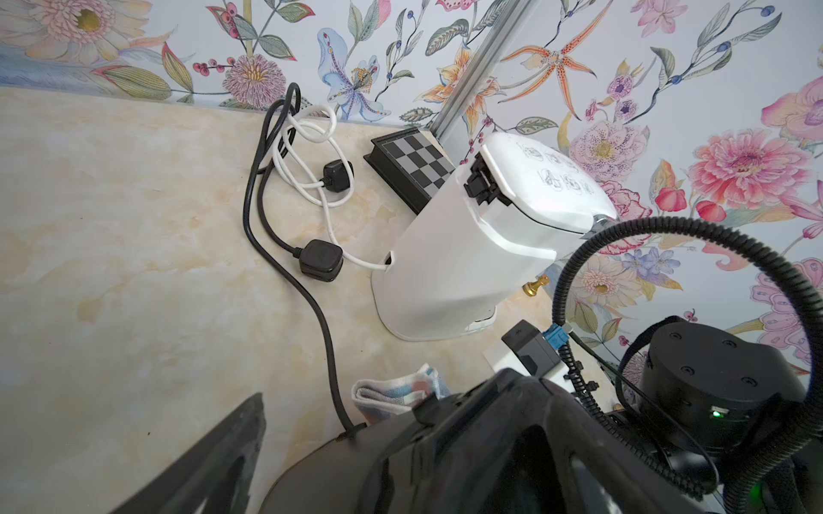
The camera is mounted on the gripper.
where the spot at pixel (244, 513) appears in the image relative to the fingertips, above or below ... below
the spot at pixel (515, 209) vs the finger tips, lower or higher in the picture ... higher
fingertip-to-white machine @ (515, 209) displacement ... 8.5 centimetres right, 1.2 centimetres up, 15.4 centimetres forward
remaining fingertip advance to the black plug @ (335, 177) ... 36.0 centimetres
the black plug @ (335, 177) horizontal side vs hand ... left
